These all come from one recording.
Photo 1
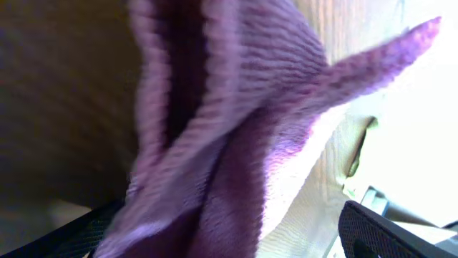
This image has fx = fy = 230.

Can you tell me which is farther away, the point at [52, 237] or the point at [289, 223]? the point at [289, 223]
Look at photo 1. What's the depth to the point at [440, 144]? 0.715 m
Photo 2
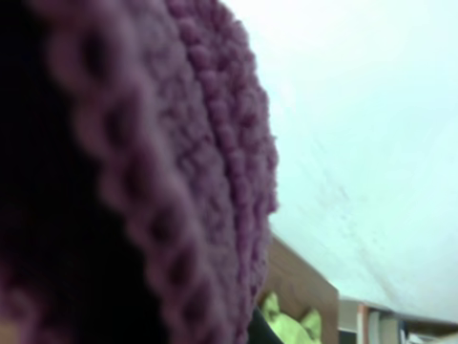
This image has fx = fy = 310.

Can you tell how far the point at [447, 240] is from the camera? 0.605 m
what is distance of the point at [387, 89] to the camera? 0.317 m
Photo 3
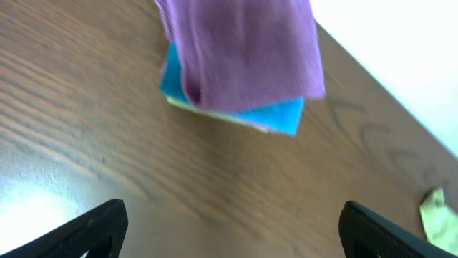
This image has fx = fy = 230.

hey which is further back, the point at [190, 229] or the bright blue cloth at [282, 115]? the point at [190, 229]
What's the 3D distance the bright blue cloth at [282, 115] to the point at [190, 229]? 0.186 m
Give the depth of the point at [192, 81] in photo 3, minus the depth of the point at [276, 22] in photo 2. -0.072 m
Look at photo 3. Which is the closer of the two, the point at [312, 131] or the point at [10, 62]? the point at [10, 62]
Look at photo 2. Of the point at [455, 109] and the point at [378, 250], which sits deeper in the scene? the point at [378, 250]
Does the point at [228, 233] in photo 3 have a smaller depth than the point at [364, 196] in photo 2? yes
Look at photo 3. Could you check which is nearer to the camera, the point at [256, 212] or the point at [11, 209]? the point at [11, 209]
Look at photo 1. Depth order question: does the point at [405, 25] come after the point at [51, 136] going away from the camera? yes
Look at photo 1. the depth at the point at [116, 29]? 0.071 m
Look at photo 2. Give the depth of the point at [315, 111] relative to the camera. 0.357 m
